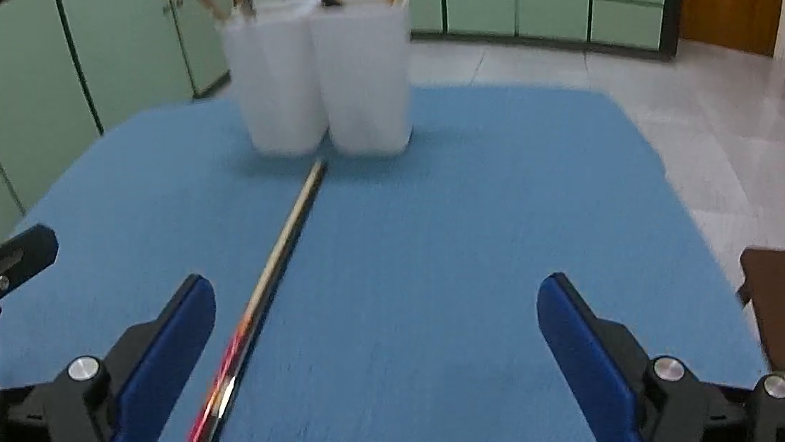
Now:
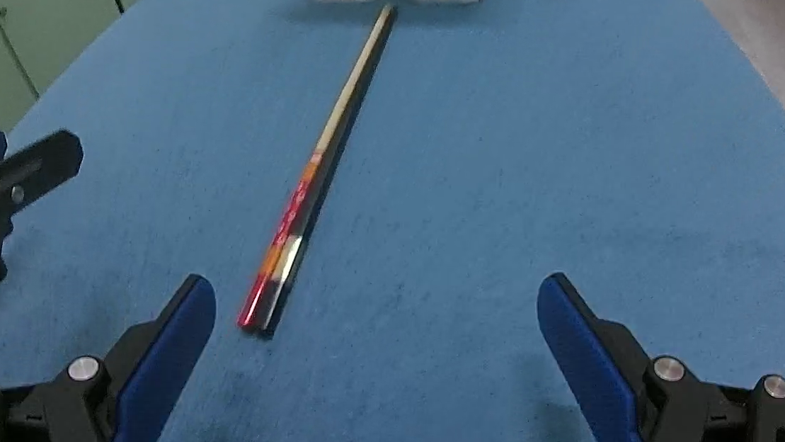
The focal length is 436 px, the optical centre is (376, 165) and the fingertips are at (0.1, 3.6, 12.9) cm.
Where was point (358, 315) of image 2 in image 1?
[284, 441]
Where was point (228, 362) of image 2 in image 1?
out of view
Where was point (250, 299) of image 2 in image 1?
[196, 425]
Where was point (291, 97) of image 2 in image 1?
[232, 252]
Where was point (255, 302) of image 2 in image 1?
[200, 427]
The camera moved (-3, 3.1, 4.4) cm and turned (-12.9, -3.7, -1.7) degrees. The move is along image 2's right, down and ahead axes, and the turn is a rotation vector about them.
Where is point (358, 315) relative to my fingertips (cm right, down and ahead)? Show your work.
In image 1: (284, 441)
Lens distortion: too large to triangulate
Depth by eye ≈ 14.8 cm
Right of the camera ≈ -0.7 cm
Down from the camera ≈ 5.3 cm
Offset = (right, down, depth) - fingertips = (-0.7, 5.3, 14.8) - (0.1, 3.6, 12.9) = (-0.8, 1.7, 1.9) cm
Would the fingertips close on that exact spot? no
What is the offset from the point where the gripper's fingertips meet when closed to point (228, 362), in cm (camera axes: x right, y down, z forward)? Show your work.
In image 1: out of view, so can't triangulate
Depth by eye ≈ 13.8 cm
Right of the camera ≈ -5.3 cm
Down from the camera ≈ 7.1 cm
Offset = (right, down, depth) - fingertips = (-5.3, 7.1, 13.8) - (0.1, 3.6, 12.9) = (-5.4, 3.5, 0.9) cm
Would the fingertips close on that exact spot? no
